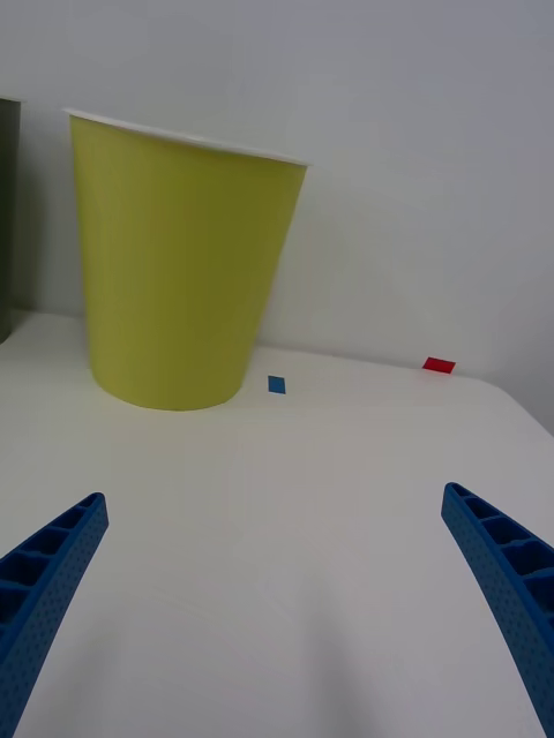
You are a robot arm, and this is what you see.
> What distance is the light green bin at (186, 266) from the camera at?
Approx. 0.346 m
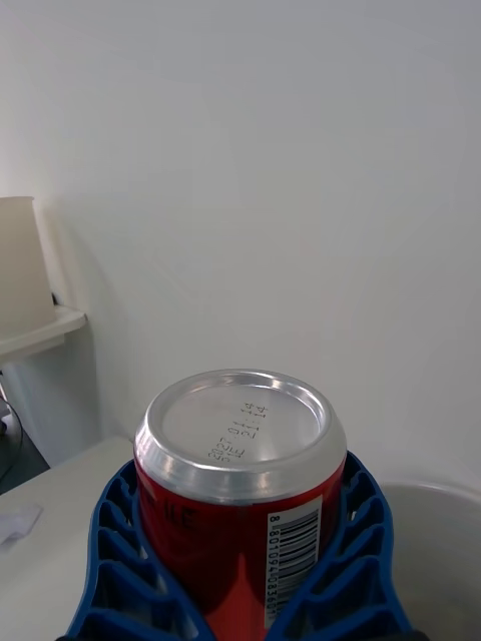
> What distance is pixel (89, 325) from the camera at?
Approx. 0.753 m
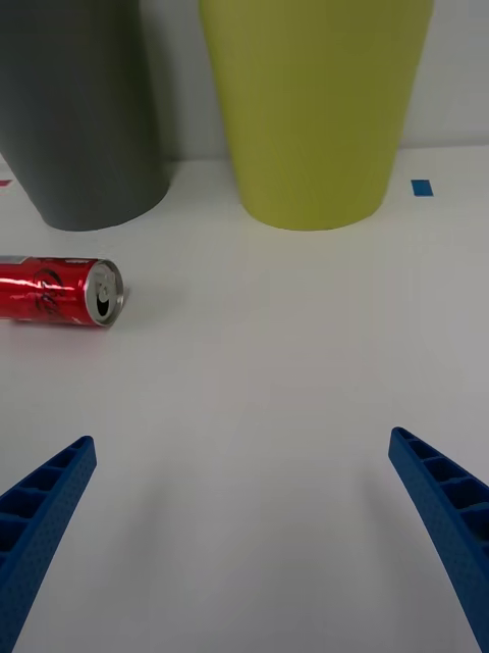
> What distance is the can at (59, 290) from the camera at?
Approx. 0.295 m
